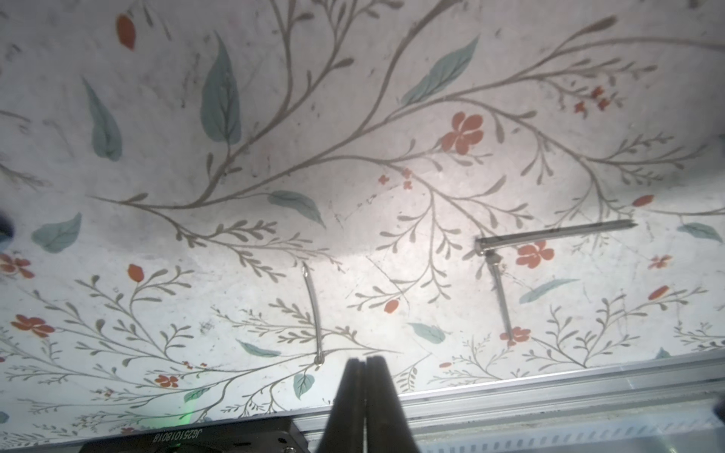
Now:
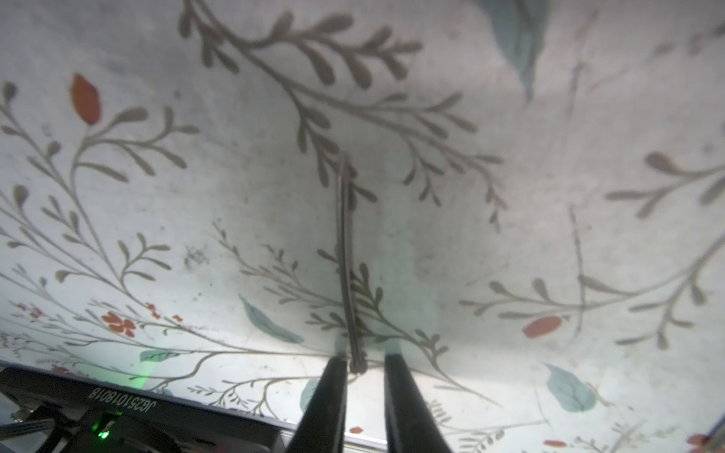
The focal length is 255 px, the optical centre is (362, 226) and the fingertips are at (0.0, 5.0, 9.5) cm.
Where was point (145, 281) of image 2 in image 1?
[179, 348]
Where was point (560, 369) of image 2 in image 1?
[415, 323]
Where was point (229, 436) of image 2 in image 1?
[258, 433]
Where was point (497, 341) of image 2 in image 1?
[377, 319]
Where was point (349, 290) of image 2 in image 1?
[292, 318]
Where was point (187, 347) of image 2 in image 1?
[214, 381]
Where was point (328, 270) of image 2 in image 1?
[277, 312]
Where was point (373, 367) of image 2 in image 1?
[325, 355]
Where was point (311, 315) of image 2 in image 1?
[279, 337]
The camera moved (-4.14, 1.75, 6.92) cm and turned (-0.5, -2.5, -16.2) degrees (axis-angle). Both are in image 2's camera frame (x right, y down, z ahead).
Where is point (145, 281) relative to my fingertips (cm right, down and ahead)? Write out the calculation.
Same point in image 1: (179, 348)
Lens distortion: small
Without the rotation = (179, 348) rotated by (0.5, 2.5, 16.2) degrees = (171, 289)
Disparity in x = 171 - 145 = 26 px
Pixels from centre = 171 - 362 = -191 px
Depth = (focal length * move right - pixels from centre * move ahead) / disparity = (255 * (-4.14) - (-191) * 6.92) / 26 = (-1055.7 - (-1321.72)) / 26 = 266.02 / 26 = 10.2 cm
Right of the camera ~ -8.7 cm
Down from the camera ~ 2.0 cm
Offset = (right, down, depth) - fingertips = (-8.7, 2.0, 10.2) - (0.0, 5.0, 9.5) = (-8.7, -3.0, 0.7) cm
Between the fingers? no
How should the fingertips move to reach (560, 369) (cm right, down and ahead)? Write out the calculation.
Same point in image 1: (415, 323)
Lens distortion: small
Without the rotation = (415, 323) rotated by (0.5, 2.5, 16.2) degrees = (397, 334)
Disparity in x = 397 - 560 = -163 px
Pixels from centre = 397 - 362 = 35 px
Depth = (focal length * move right - pixels from centre * move ahead) / disparity = (255 * (-4.14) - 35 * 6.92) / (-163) = (-1055.7 - 242.2) / (-163) = -1297.9 / (-163) = 8.0 cm
Right of the camera ~ 6.2 cm
Down from the camera ~ 4.2 cm
Offset = (right, down, depth) - fingertips = (6.2, 4.2, 8.0) - (0.0, 5.0, 9.5) = (6.2, -0.8, -1.5) cm
Between the fingers? no
